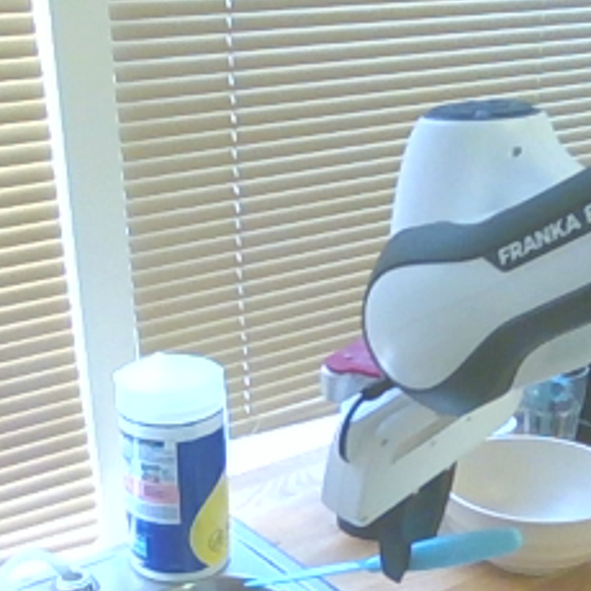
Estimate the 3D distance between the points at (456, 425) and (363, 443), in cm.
10.4
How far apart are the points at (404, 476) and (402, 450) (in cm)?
2.1
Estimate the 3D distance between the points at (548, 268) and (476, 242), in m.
0.041
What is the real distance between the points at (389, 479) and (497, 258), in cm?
22.7
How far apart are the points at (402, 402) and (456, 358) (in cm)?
15.8
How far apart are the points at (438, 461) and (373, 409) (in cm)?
9.1
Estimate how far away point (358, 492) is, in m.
0.653
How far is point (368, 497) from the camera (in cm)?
66.1
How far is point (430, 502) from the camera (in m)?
0.757
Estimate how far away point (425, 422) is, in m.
0.682
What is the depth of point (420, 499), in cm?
73.4
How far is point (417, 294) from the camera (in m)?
0.509
